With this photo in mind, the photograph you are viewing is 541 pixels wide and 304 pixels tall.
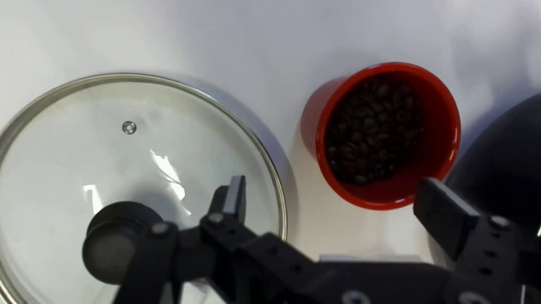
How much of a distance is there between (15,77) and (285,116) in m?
0.214

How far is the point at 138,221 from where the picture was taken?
0.229 m

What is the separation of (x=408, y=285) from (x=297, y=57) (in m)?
0.203

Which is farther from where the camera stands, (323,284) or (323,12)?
(323,12)

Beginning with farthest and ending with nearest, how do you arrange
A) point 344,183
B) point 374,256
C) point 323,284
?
1. point 374,256
2. point 344,183
3. point 323,284

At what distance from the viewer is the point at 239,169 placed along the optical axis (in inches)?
10.58

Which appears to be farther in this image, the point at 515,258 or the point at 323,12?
the point at 323,12

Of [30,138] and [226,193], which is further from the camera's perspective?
[30,138]

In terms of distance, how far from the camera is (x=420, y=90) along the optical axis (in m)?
0.202

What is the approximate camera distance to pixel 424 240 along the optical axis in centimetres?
30.5

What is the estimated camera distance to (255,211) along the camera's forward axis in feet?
0.906

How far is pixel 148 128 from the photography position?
0.257 meters

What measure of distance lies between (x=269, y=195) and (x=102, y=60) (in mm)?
174

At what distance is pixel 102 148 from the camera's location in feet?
0.845

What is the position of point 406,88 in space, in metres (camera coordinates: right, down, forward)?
(0.092, -0.043, 0.210)

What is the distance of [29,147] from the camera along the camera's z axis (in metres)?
0.254

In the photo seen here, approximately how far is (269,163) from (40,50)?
7.78 inches

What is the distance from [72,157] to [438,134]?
283mm

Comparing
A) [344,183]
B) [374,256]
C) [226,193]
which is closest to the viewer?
[226,193]

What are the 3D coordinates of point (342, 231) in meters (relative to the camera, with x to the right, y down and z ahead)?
(0.068, 0.075, 0.294)

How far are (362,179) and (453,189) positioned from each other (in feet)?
0.347

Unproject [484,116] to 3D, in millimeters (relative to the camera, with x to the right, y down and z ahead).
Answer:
(193, -32, 280)

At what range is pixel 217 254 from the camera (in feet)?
0.365
